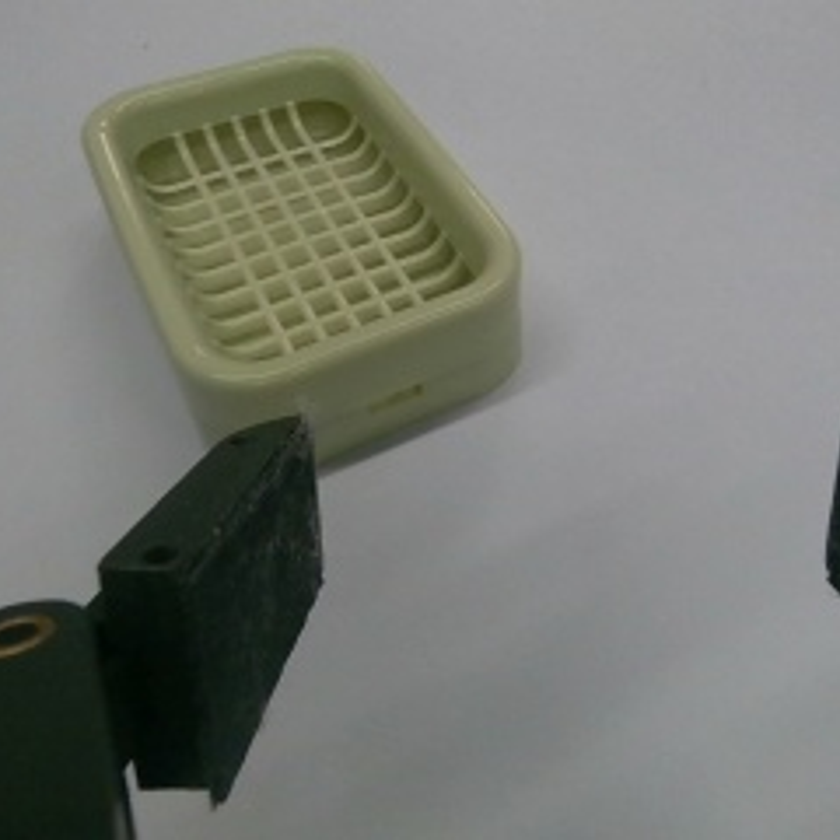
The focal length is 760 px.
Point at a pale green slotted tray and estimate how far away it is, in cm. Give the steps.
Position in the image: (320, 243)
Edges: (153, 308), (462, 175)
Span in pixels = √((462 - 153)² + (308 - 175)²) = 336 px
True span ≈ 8.3 cm
Distance from the camera = focal length × true span / span in pixels = 760 × 8.3 / 336 = 18.8 cm
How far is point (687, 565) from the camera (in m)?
0.17
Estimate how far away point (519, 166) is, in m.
0.25
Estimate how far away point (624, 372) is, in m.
0.20
